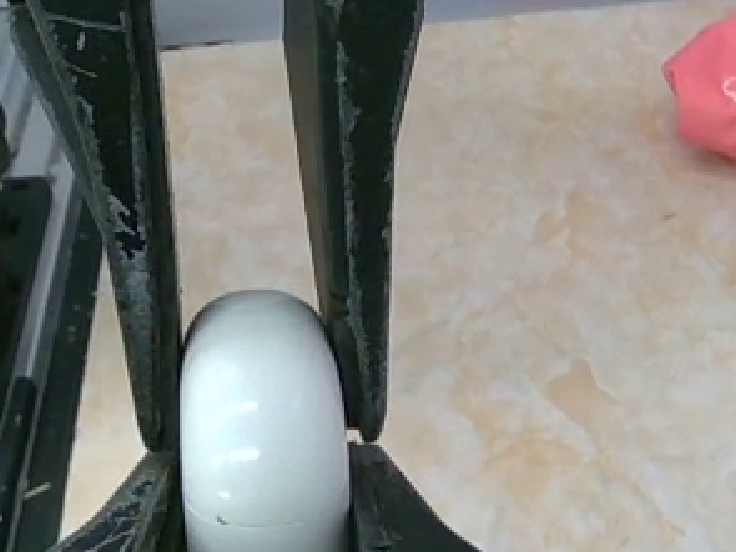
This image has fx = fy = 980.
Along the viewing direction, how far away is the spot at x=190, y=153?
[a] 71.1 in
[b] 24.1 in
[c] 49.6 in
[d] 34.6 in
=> b
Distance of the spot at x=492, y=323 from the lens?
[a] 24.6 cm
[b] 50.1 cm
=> b
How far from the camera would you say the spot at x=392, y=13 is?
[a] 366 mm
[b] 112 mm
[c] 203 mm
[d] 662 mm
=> b
